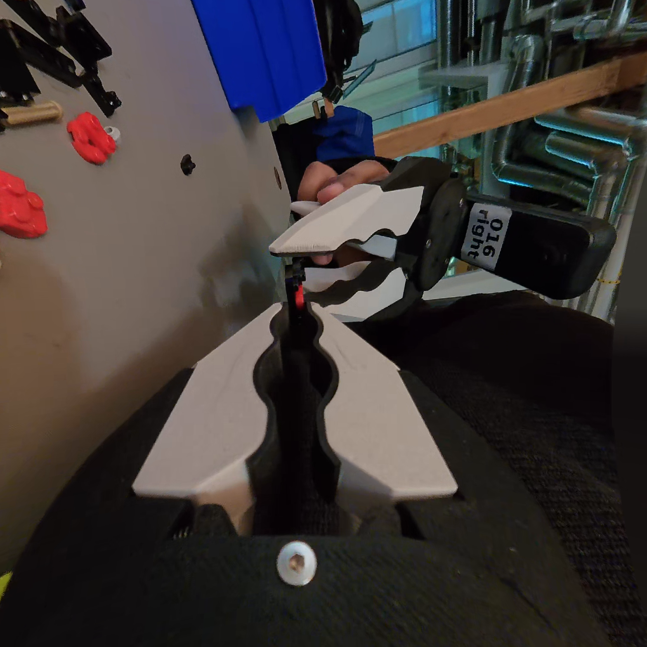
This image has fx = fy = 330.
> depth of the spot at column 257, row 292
Around 31.4 centimetres.
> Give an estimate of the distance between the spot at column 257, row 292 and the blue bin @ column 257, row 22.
About 24.0 centimetres.
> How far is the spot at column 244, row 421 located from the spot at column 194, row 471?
Estimated: 1.6 centimetres.
